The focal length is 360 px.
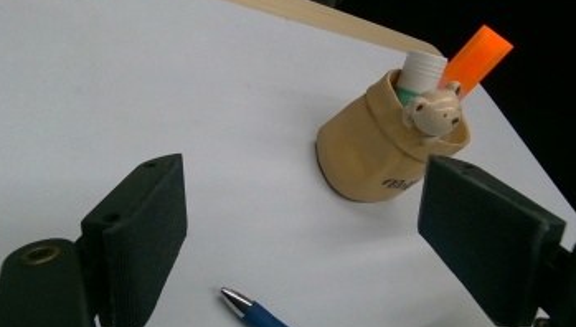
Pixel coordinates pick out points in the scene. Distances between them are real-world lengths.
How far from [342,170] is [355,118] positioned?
37mm

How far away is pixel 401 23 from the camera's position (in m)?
1.389

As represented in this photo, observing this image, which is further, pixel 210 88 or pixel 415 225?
pixel 415 225

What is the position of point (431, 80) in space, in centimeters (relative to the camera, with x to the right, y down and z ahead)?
(9.3, -5.4, 23.4)

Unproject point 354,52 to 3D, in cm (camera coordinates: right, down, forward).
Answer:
(7.6, -12.8, 41.7)

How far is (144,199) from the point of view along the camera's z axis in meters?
0.077

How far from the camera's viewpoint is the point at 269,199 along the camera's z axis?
22.9 centimetres

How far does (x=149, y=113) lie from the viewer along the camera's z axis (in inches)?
8.58

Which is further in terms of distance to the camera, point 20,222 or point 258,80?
point 258,80

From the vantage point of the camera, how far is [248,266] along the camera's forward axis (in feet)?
0.636

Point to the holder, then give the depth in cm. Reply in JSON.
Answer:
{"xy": [380, 154], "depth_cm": 23.5}

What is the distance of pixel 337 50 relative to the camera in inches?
15.66

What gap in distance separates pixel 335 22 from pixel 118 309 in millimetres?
488

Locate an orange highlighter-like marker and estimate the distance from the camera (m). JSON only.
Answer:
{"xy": [476, 53], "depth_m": 0.239}

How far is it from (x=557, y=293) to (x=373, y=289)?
0.553 ft

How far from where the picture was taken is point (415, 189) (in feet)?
1.061

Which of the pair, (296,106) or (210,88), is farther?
(296,106)

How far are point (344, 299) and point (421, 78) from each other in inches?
5.83

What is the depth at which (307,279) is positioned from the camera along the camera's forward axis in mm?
209

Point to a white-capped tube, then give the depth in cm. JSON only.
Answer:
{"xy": [421, 70], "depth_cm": 23.3}
